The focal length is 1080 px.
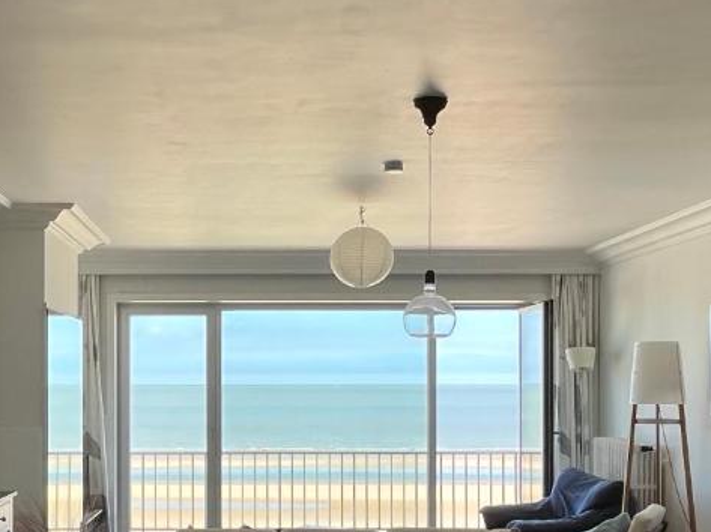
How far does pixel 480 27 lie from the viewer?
3342 mm

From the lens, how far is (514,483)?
10.0m

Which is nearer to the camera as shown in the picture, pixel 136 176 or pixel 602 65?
pixel 602 65

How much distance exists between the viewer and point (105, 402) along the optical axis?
896 centimetres

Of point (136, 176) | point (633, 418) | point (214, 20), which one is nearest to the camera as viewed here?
point (214, 20)

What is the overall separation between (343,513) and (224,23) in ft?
24.2

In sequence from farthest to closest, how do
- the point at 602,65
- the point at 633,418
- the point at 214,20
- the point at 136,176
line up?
the point at 633,418, the point at 136,176, the point at 602,65, the point at 214,20

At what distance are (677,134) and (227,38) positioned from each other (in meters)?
2.32

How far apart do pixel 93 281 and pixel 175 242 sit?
1115 mm

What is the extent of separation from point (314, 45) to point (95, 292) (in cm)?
586

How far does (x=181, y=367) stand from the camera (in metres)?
9.33

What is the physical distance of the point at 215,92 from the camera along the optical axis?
3.97 meters

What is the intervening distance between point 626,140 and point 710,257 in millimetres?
2453

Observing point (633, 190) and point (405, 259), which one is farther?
point (405, 259)

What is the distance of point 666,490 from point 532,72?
4619 millimetres

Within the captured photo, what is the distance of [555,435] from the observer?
9375mm

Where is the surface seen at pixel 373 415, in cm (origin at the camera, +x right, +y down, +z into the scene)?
(16, 135, 977)

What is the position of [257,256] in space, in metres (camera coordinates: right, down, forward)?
(-0.80, -0.08, 8.87)

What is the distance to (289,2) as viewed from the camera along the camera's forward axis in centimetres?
307

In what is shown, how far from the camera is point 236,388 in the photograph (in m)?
9.51

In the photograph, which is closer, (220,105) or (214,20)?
(214,20)

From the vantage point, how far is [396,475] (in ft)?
32.2

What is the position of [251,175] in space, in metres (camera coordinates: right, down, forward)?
(-0.53, -0.46, 5.54)
